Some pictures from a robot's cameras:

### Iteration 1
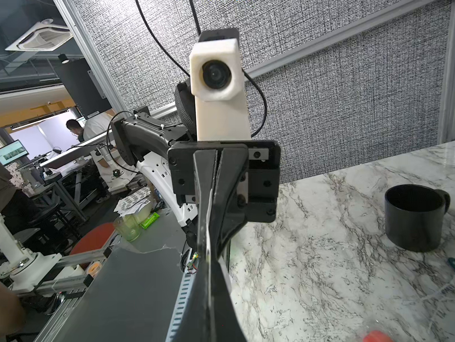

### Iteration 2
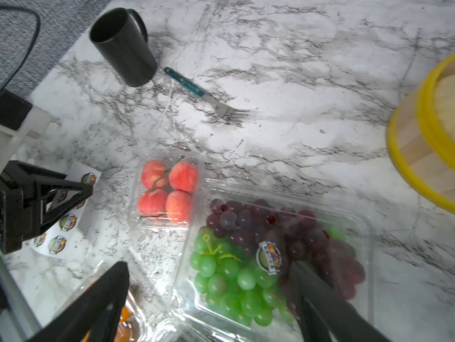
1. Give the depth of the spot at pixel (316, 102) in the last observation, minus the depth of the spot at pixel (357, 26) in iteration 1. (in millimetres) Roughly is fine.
-271 mm.
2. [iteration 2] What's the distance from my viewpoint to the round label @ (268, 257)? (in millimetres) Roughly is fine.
176 mm.
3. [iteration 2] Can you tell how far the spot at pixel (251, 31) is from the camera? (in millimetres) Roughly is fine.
381 mm.
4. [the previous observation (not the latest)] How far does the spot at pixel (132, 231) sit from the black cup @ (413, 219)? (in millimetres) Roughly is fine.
883 mm.
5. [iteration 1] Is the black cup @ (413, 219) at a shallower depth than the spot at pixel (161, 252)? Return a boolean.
True
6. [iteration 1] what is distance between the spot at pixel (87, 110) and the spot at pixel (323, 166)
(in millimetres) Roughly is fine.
1037 mm.
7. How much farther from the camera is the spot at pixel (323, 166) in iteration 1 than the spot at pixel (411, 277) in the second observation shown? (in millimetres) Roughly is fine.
585 mm.
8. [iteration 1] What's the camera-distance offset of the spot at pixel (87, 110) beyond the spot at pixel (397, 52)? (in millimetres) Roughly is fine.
184 mm.
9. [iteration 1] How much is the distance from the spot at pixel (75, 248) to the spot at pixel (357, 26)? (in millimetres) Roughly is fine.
1713 mm.
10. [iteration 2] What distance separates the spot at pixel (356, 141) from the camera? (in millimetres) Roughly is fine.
274 mm.
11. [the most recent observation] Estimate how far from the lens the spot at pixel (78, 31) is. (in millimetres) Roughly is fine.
547 mm.
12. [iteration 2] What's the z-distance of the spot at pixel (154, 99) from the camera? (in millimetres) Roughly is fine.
366 mm.
